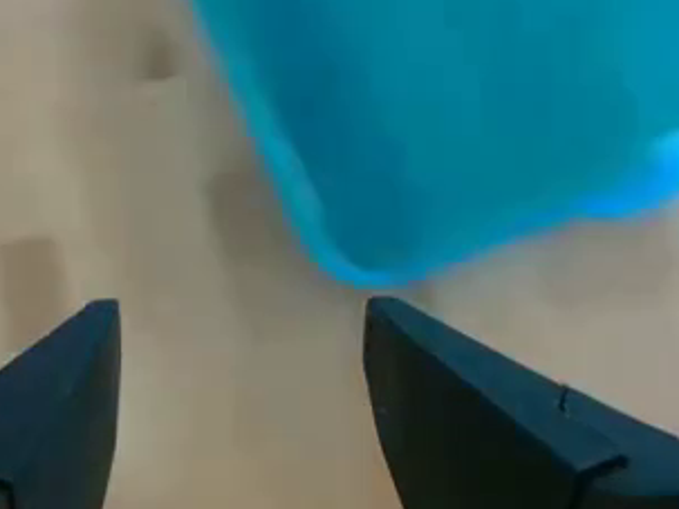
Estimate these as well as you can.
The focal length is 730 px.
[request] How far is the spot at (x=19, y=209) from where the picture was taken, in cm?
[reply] About 19.8 centimetres
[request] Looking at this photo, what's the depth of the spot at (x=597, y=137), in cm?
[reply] About 23.6 centimetres
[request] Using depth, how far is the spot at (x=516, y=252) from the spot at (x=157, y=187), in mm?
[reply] About 106 millimetres
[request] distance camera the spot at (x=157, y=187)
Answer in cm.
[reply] About 20.7 centimetres
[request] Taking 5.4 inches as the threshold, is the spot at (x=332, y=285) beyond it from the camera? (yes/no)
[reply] Yes
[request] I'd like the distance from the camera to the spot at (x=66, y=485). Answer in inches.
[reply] About 2.8 inches
